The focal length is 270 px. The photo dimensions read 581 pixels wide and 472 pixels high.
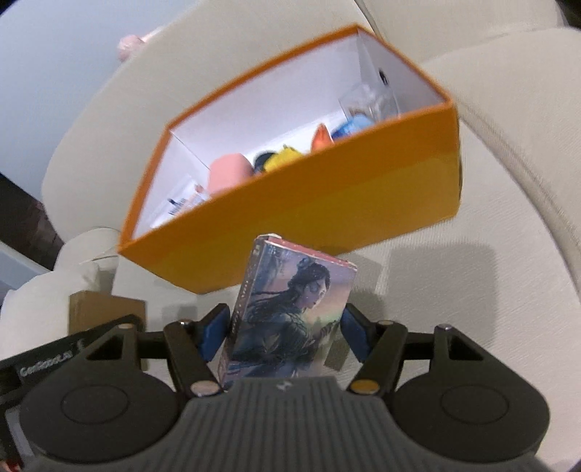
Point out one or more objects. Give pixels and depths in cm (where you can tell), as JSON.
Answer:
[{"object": "illustrated card box", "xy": [290, 316], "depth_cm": 12.1}, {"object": "brown box", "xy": [105, 310]}, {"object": "orange box", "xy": [326, 203], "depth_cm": 19.3}]

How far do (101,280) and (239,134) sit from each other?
1.345 ft

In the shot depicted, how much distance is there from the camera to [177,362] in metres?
0.066

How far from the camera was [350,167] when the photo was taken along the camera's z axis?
0.542 ft

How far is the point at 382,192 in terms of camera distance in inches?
7.26

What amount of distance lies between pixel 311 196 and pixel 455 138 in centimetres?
10.8

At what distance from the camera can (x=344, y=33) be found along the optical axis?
9.72 inches

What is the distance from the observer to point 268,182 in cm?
17.4

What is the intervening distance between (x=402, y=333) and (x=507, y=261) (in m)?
0.170

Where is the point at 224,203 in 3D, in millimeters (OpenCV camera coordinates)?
(-45, -30, 188)

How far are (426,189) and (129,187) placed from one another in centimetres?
60.6

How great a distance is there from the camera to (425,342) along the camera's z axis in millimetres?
81

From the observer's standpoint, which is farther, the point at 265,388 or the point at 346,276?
the point at 346,276

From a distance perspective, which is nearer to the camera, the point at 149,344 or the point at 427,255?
the point at 149,344

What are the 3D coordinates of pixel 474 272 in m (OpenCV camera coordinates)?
(0.153, 0.022, 0.184)

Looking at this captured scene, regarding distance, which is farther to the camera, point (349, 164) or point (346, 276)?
point (349, 164)

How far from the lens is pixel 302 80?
305 millimetres

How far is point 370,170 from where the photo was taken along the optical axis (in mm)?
167
